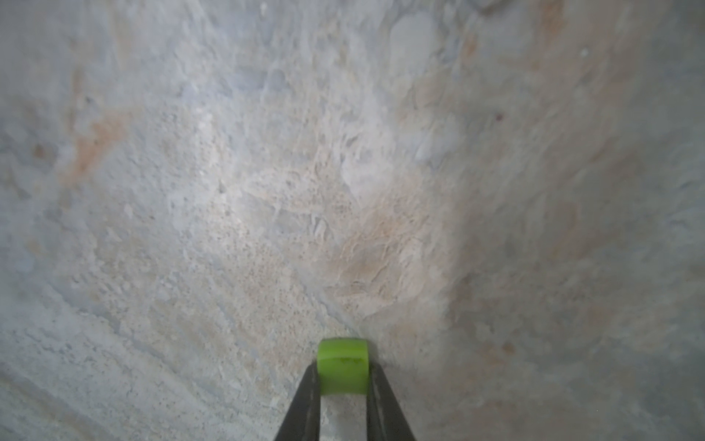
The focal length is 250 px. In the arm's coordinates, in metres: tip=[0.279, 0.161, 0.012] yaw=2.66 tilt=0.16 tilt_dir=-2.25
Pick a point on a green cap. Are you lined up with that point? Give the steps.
Green cap: pixel (343, 357)
Going straight down, the gripper lands at: (343, 374)
Offset right in the picture ≈ -0.001 m
Offset up in the picture ≈ 0.012 m
Picture right, in the arm's axes = (cos(yaw), sin(yaw)) = (cos(2.66), sin(2.66)) = (-0.886, 0.463)
Picture up, in the arm's axes = (-sin(yaw), cos(yaw)) = (-0.463, -0.886)
Move = offset right · picture right + offset up · picture up = -0.001 · (-0.886, 0.463) + 0.012 · (-0.463, -0.886) = (-0.005, -0.011) m
Target = tip + move = (0.279, 0.161) + (-0.005, -0.011) = (0.274, 0.150) m
Length of the move = √((-0.005)² + (-0.011)²) = 0.012 m
Lined up (within 0.02 m)? 0.012 < 0.02, so yes
